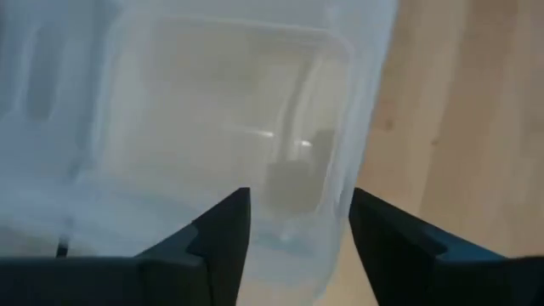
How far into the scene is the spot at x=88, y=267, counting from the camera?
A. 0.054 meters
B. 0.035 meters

B

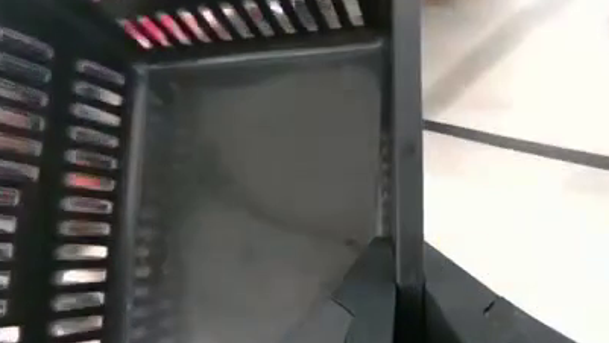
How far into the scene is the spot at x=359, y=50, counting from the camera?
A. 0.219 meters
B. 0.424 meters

A

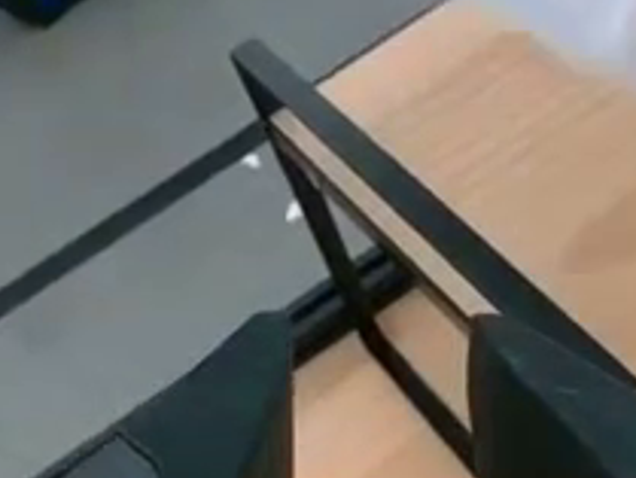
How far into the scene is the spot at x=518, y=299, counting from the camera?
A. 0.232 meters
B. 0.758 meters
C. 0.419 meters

A

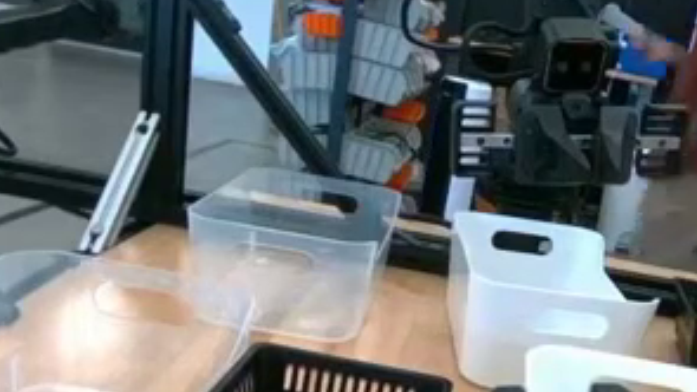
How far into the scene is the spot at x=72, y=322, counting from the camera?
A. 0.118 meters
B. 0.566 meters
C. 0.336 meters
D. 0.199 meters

B

